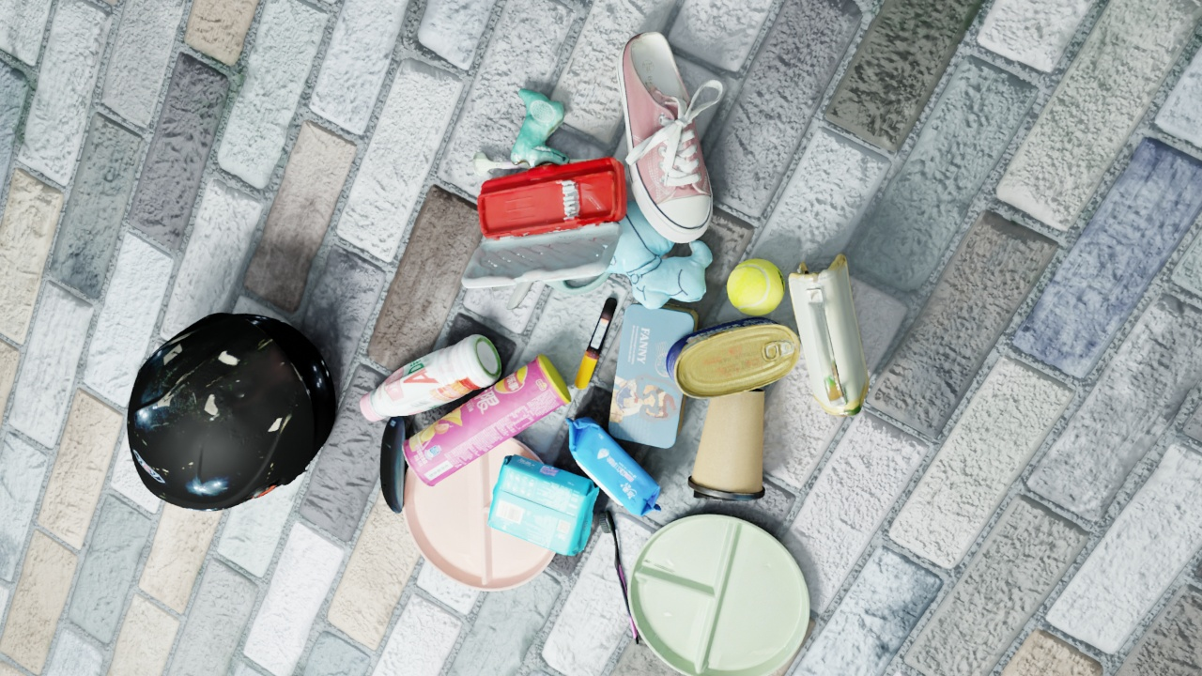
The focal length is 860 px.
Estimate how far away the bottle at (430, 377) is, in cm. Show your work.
Edges: (361, 413), (497, 352)
Physical size across the line of sight ~ 19.4 cm
Apparent size = sqrt((497 - 361)**2 + (413 - 352)**2) = 149 px
Depth = focal length * physical size / apparent size = 860 * 19.4 / 149 = 112.0 cm
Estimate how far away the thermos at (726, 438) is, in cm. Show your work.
Edges: (730, 394), (730, 500)
Physical size across the line of sight ~ 12.6 cm
Apparent size = 500 - 394 = 106 px
Depth = focal length * physical size / apparent size = 860 * 12.6 / 106 = 102.2 cm
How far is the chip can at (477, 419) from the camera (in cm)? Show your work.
Edges: (412, 469), (561, 376)
Physical size across the line of sight ~ 22.0 cm
Apparent size = sqrt((561 - 412)**2 + (469 - 376)**2) = 176 px
Depth = focal length * physical size / apparent size = 860 * 22.0 / 176 = 107.5 cm
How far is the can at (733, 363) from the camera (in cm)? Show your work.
Edges: (667, 370), (800, 344)
Physical size across the line of sight ~ 15.5 cm
Apparent size = sqrt((800 - 667)**2 + (370 - 344)**2) = 136 px
Depth = focal length * physical size / apparent size = 860 * 15.5 / 136 = 98.0 cm
